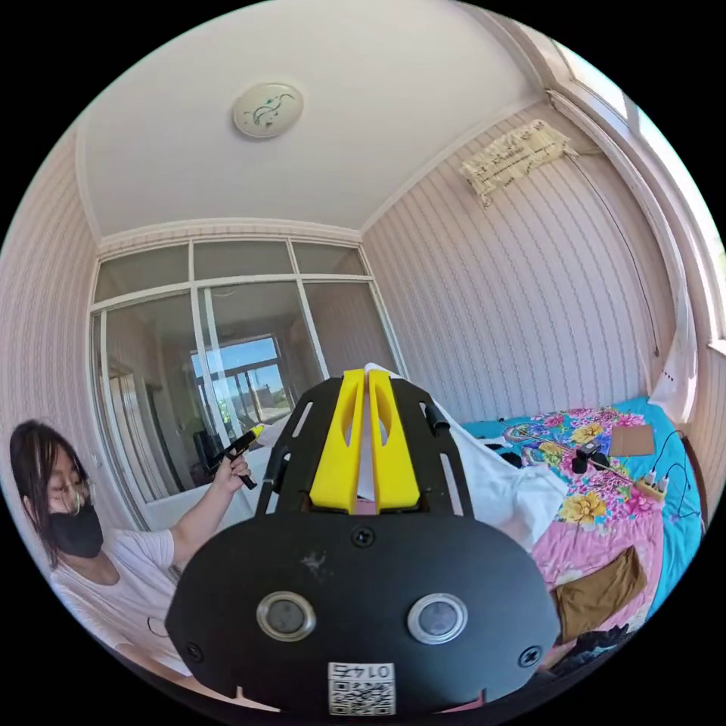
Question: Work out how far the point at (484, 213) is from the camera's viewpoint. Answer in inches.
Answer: 45.8 inches.

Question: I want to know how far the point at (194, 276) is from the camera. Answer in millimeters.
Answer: 1212 millimeters.

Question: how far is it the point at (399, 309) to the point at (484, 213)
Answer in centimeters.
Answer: 118.3 centimeters.

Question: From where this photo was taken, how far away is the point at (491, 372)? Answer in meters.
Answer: 1.510 meters.

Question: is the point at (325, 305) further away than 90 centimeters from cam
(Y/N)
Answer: Y.

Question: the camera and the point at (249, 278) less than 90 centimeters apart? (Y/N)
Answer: N.

